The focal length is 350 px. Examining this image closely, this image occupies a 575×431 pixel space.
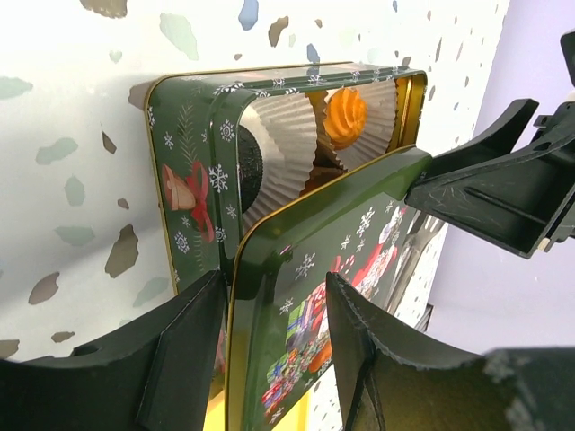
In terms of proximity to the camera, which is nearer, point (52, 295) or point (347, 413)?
point (347, 413)

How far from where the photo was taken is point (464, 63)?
0.447m

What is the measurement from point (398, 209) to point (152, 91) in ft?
0.511

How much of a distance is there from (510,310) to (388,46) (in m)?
0.645

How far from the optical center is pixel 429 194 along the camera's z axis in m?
0.221

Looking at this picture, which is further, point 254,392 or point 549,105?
point 549,105

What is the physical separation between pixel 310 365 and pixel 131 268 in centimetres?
12.2

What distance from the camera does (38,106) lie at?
11.6 cm

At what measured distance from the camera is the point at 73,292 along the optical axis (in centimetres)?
14.6

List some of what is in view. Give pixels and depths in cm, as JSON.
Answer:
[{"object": "orange cookie", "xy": [345, 117], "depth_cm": 19.9}]

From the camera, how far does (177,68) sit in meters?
0.149

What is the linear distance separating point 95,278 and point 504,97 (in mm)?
663

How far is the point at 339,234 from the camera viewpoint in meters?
0.165

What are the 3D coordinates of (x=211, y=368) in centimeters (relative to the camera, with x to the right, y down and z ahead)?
(-2.8, 5.1, 11.9)

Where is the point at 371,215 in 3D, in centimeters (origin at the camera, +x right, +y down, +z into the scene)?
(4.2, -0.2, 18.7)

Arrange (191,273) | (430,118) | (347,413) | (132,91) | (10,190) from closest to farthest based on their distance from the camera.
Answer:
(347,413) < (10,190) < (132,91) < (191,273) < (430,118)

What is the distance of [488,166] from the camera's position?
210mm

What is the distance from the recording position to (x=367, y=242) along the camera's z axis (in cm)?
20.2
